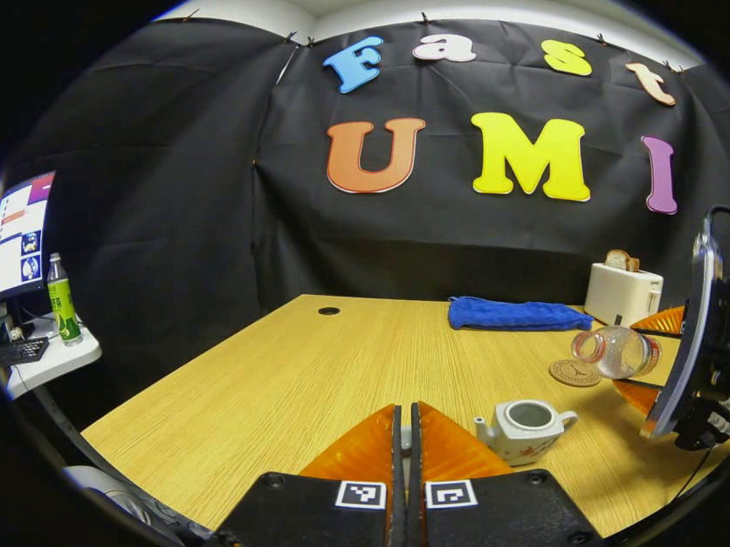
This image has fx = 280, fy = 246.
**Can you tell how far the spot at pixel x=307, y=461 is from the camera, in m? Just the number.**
0.195

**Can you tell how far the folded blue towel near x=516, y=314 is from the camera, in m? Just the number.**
0.536

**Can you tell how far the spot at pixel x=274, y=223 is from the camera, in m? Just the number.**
0.862

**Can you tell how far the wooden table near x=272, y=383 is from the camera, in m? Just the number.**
0.335

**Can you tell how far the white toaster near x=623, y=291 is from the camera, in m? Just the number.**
0.410

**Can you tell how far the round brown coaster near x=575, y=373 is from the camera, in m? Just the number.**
0.301

